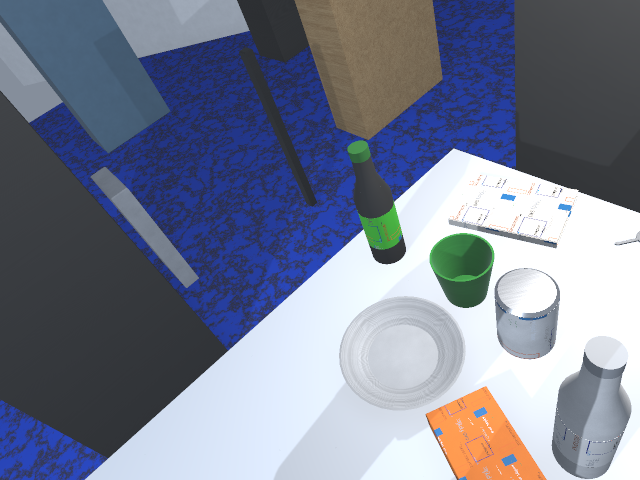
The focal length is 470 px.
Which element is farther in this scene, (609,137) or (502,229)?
(609,137)

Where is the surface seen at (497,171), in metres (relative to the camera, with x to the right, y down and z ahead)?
(0.333, -0.129, 0.874)

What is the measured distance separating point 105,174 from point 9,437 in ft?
3.554

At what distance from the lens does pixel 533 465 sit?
1.657 ft

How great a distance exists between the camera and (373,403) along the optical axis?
2.041 feet

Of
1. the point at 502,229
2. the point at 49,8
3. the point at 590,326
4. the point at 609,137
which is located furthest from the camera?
the point at 49,8

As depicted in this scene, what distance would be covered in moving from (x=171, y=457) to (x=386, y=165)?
5.746 ft

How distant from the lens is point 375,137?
238.8 cm

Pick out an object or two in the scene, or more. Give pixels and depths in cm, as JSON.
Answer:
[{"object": "cup", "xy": [462, 265], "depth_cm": 72.7}, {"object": "book", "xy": [515, 209], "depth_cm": 78.2}]

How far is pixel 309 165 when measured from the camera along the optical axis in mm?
2399

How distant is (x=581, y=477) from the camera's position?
516 mm

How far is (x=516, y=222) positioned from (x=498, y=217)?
3.0 centimetres

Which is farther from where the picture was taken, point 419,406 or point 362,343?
point 362,343

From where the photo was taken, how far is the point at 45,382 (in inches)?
51.09

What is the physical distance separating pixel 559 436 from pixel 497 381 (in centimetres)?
13.2

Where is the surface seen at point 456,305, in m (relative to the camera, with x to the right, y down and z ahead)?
(0.207, 0.100, 0.708)

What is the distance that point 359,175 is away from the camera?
68.5 centimetres

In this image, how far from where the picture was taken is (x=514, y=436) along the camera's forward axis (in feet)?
1.738
